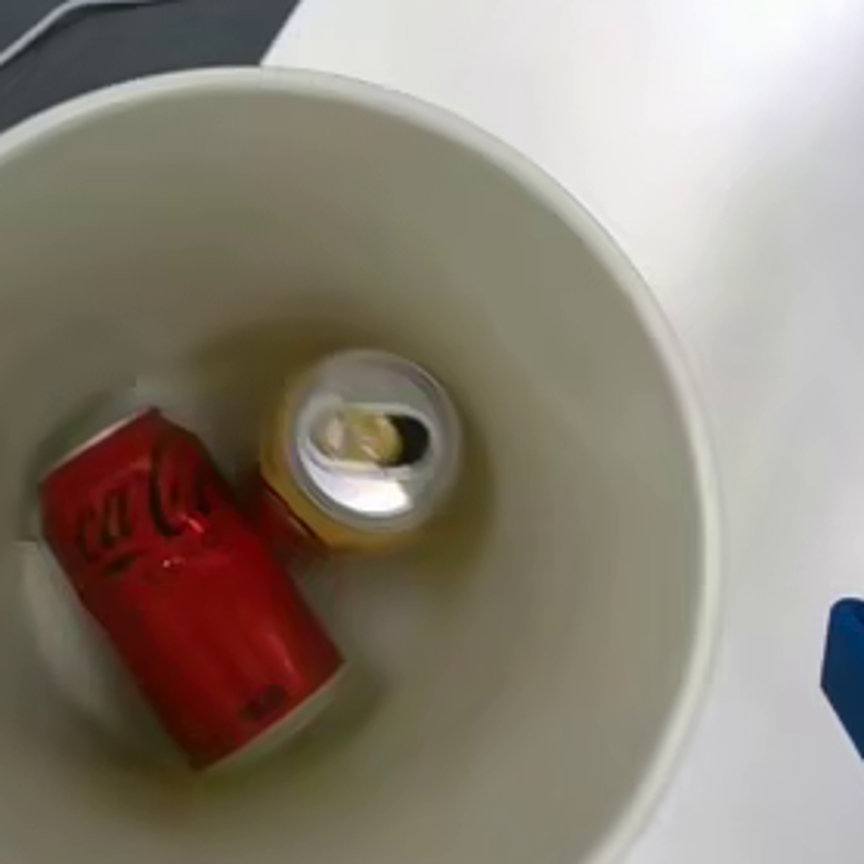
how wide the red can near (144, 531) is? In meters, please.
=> Approx. 0.059 m.
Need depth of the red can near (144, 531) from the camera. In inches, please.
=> Approx. 15.7 in.
